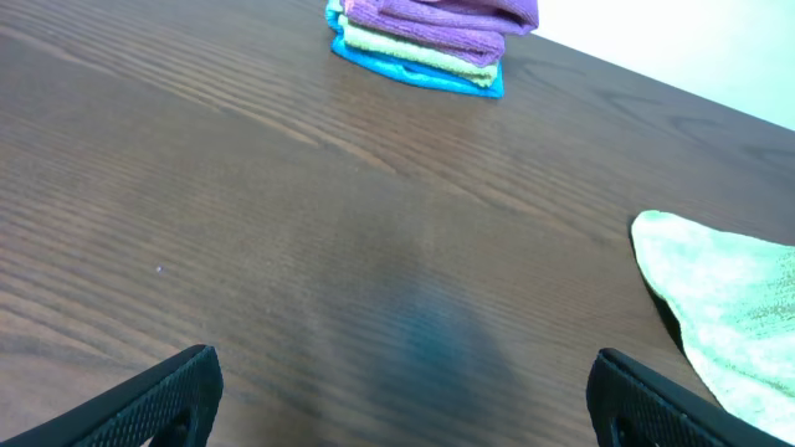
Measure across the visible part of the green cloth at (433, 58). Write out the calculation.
Physical size: about 15.0 cm
Endpoints: (343, 29), (496, 78)
Apparent size = sqrt((496 - 343)^2 + (78 - 29)^2) = 161 px
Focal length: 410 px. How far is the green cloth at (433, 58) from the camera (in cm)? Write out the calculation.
Distance from the camera = focal length * physical size / apparent size = 410 * 15.0 / 161 = 38.2 cm
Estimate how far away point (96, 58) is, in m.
0.305
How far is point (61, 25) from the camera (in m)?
0.318
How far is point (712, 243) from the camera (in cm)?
34.8
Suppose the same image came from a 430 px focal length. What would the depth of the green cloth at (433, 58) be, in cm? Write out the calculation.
Distance from the camera = focal length * physical size / apparent size = 430 * 15.0 / 161 = 40.1 cm
